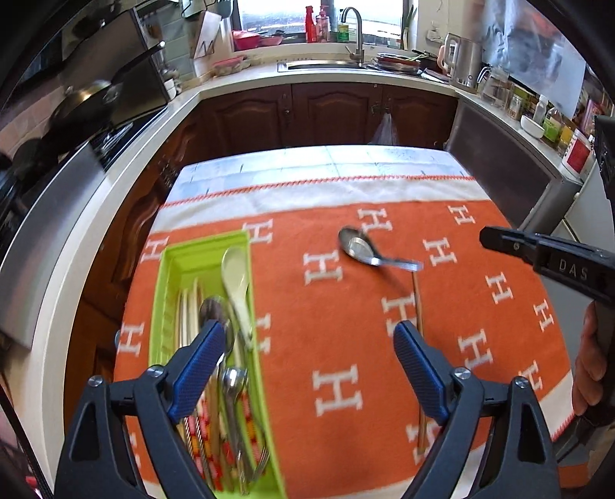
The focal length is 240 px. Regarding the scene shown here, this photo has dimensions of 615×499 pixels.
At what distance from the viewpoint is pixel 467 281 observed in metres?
0.271

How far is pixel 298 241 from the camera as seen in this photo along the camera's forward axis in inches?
12.60

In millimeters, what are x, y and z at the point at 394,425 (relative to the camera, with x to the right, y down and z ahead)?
(87, 163, 180)

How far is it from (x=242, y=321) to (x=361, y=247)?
171 millimetres

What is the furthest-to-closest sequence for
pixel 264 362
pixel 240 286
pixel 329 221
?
1. pixel 329 221
2. pixel 240 286
3. pixel 264 362

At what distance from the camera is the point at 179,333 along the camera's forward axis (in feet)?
0.782

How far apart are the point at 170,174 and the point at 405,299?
61.6 cm

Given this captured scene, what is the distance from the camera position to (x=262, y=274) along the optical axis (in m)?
0.291

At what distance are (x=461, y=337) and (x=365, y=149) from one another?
16.75 inches

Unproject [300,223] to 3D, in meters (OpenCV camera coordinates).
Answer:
(-0.008, -0.054, 0.339)

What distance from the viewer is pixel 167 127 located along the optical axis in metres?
0.465

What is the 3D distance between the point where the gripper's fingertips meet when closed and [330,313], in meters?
0.133

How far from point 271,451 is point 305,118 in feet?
3.230

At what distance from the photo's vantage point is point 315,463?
163 mm

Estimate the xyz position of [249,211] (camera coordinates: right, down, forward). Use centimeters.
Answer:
(-8.9, -7.7, 35.9)

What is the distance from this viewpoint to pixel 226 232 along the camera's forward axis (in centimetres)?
33.5

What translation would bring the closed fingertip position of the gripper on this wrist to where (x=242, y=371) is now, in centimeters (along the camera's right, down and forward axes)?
(-6.3, 7.6, 8.2)

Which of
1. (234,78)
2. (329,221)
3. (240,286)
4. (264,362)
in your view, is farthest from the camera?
(234,78)

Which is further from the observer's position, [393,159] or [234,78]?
[234,78]

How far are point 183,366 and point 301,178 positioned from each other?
1.268 feet

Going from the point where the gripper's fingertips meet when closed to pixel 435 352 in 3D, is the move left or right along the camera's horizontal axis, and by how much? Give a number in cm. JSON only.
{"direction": "right", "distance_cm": 5.3}

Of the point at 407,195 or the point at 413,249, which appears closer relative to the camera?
the point at 413,249

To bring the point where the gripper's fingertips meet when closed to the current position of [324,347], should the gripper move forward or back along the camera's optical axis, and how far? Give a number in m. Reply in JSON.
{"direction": "forward", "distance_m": 0.105}

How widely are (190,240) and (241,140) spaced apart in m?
0.710

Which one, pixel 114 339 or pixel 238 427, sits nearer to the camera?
pixel 238 427

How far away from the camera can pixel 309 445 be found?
0.175m

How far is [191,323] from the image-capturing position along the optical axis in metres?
0.246
